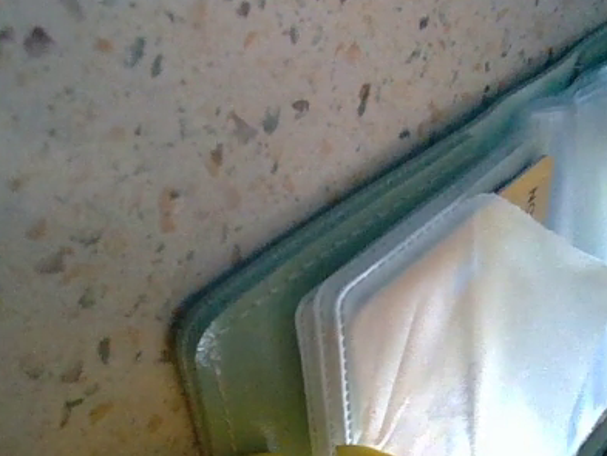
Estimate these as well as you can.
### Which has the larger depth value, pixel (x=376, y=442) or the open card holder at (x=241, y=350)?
Pixel (x=376, y=442)

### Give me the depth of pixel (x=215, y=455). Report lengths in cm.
Around 7.9 centimeters

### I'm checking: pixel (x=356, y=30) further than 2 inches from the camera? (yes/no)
Yes

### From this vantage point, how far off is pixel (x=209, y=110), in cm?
Around 6.3 centimeters

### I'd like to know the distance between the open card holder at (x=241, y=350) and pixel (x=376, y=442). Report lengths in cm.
Around 3.4 centimeters

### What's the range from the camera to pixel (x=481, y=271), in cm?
Around 10.0 centimeters

